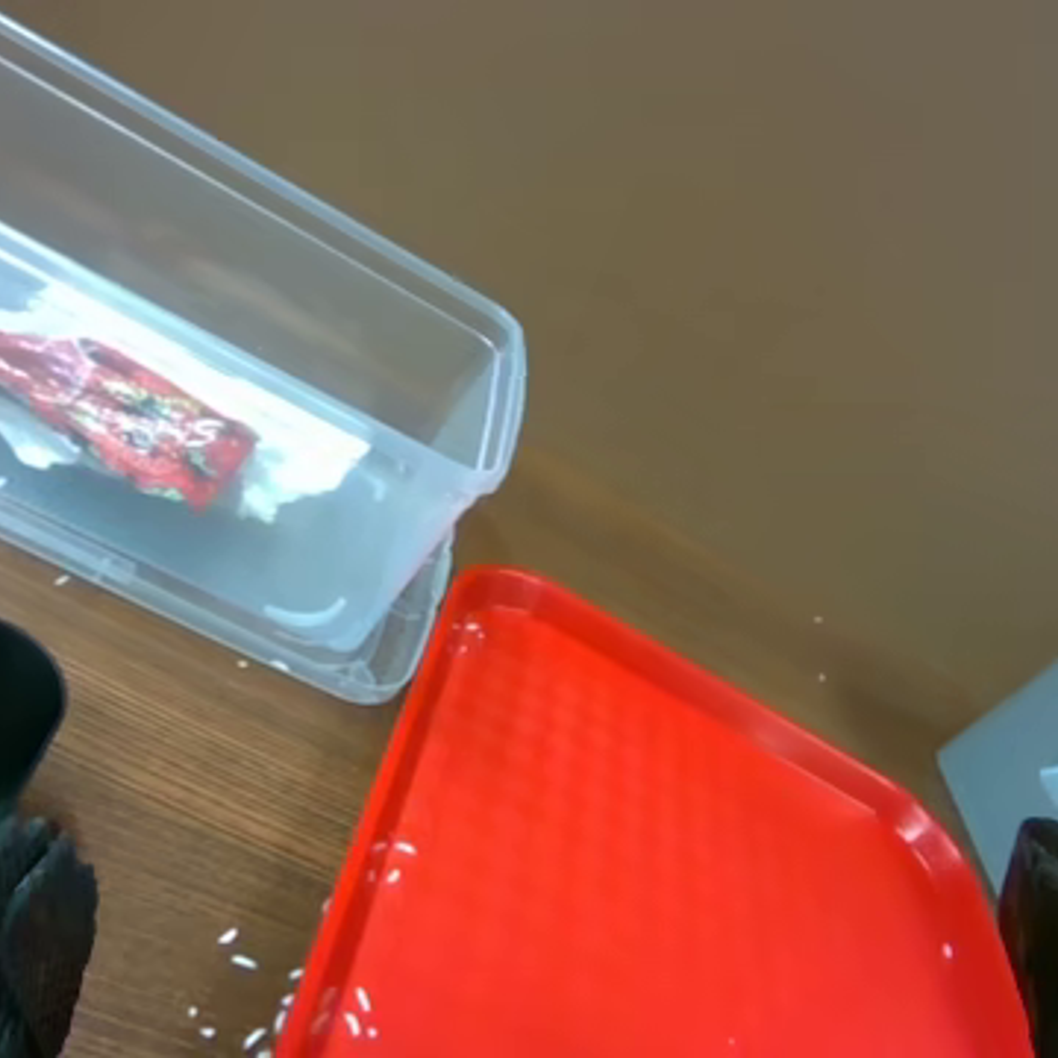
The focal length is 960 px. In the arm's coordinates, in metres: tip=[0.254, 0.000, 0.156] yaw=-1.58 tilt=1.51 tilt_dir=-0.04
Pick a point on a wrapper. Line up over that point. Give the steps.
Wrapper: at (80, 386)
Spot straight below the gripper: below the image
Offset right in the image ≈ -0.113 m
Offset up in the image ≈ 0.231 m
Image right, in the arm's axes = (cos(yaw), sin(yaw)) = (cos(-1.58), sin(-1.58)) = (-0.009, -1.000)
Image up, in the arm's axes = (-sin(yaw), cos(yaw)) = (1.000, -0.009)
Move = offset right × image right + offset up × image up = -0.113 × (-0.009, -1.000) + 0.231 × (1.000, -0.009) = (0.232, 0.111) m
New position = tip + move = (0.254, 0.000) + (0.232, 0.111) = (0.486, 0.111) m
Length of the move = √(0.232² + 0.111²) = 0.257 m
Lined up before the move (within 0.02 m)? 0.257 ≥ 0.02, so no
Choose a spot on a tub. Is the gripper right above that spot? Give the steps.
Tub: at (433, 327)
Spot straight below the gripper: below the image
Offset right in the image ≈ -0.013 m
Offset up in the image ≈ 0.381 m
Image right, in the arm's axes = (cos(yaw), sin(yaw)) = (cos(-1.58), sin(-1.58)) = (-0.009, -1.000)
Image up, in the arm's axes = (-sin(yaw), cos(yaw)) = (1.000, -0.009)
Move = offset right × image right + offset up × image up = -0.013 × (-0.009, -1.000) + 0.381 × (1.000, -0.009) = (0.381, 0.010) m
New position = tip + move = (0.254, 0.000) + (0.381, 0.010) = (0.635, 0.010) m
Length of the move = √(0.381² + 0.010²) = 0.381 m
Lined up (within 0.02 m)? 0.381 ≥ 0.02, so no
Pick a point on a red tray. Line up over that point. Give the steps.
Red tray: at (636, 856)
Spot straight below the gripper: below the image
Offset right in the image ≈ 0.143 m
Offset up in the image ≈ 0.192 m
Image right, in the arm's axes = (cos(yaw), sin(yaw)) = (cos(-1.58), sin(-1.58)) = (-0.009, -1.000)
Image up, in the arm's axes = (-sin(yaw), cos(yaw)) = (1.000, -0.009)
Move = offset right × image right + offset up × image up = 0.143 × (-0.009, -1.000) + 0.192 × (1.000, -0.009) = (0.191, -0.145) m
New position = tip + move = (0.254, 0.000) + (0.191, -0.145) = (0.445, -0.145) m
Length of the move = √(0.191² + (-0.145)²) = 0.240 m
Lined up before the move (within 0.02 m)? 0.240 ≥ 0.02, so no
